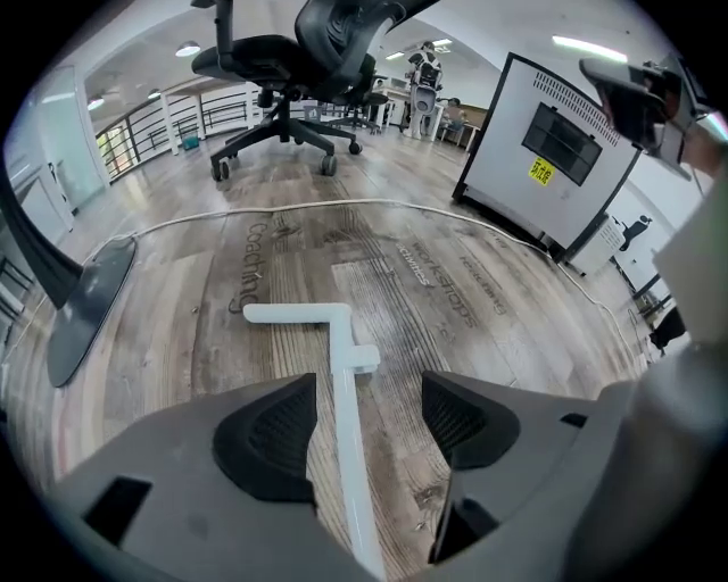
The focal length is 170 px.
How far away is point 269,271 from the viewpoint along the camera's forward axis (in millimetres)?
232

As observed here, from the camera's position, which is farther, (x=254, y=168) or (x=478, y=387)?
(x=254, y=168)

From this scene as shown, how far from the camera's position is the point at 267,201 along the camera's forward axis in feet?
1.134

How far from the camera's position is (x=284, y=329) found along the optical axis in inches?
7.35

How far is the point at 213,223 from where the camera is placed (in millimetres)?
280

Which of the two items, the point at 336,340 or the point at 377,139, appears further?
the point at 377,139

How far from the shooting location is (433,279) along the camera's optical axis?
27.3cm

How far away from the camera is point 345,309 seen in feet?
0.608

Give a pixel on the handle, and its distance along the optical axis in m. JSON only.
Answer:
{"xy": [341, 388], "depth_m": 0.133}

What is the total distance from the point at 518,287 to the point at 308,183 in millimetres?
588

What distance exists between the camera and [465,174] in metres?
0.399

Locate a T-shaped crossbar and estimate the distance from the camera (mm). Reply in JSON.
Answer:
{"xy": [298, 315], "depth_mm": 179}

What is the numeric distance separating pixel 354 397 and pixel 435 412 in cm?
7.7

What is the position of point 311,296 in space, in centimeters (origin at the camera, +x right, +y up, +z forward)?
(-7.5, -0.7, 21.9)

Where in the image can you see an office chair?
(300, 68)

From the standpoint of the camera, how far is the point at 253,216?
0.307m

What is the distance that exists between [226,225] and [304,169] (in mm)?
362

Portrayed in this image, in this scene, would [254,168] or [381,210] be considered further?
[254,168]

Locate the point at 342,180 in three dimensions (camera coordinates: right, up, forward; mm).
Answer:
(-77, 338, 467)

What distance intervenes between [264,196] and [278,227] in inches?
6.50
